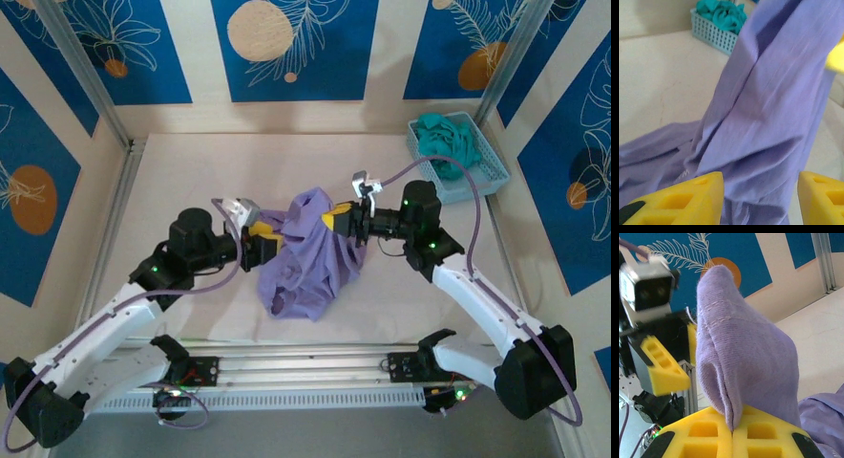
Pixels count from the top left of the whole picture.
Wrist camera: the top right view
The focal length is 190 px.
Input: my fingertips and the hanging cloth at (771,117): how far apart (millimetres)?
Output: 44 mm
